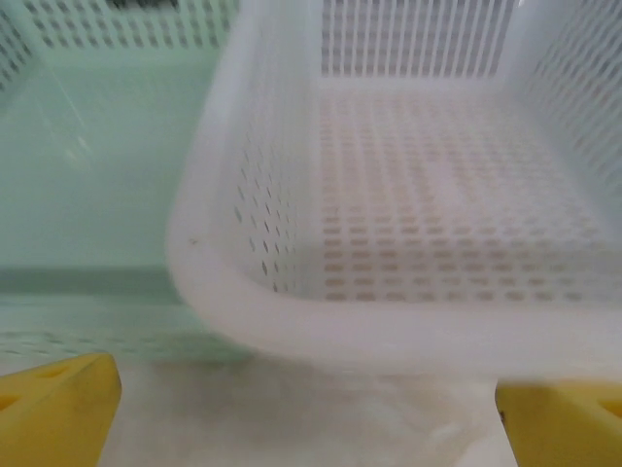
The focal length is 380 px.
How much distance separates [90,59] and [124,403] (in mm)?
355

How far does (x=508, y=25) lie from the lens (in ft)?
0.99

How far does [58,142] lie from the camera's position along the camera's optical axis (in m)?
0.32

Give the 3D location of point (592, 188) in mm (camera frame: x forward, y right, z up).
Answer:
(287, 218, 37)

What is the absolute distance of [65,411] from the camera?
2.98 inches

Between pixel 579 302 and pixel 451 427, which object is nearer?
pixel 451 427

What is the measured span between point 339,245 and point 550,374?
181mm

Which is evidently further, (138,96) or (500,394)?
(138,96)

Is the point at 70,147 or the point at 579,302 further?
the point at 70,147

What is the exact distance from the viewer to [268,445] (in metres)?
0.19

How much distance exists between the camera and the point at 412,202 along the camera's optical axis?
28.0cm

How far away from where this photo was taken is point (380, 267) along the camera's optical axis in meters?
0.25

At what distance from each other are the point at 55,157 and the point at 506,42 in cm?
38.2

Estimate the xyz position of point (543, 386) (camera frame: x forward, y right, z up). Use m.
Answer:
(0.078, 0.049, -0.031)

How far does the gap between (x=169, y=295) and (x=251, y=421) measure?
90mm

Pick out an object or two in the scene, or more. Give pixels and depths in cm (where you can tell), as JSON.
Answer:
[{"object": "mint basket", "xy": [87, 195], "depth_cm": 28.4}, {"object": "white basket", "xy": [292, 321]}]

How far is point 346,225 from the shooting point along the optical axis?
0.877ft

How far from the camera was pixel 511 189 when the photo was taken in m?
0.29
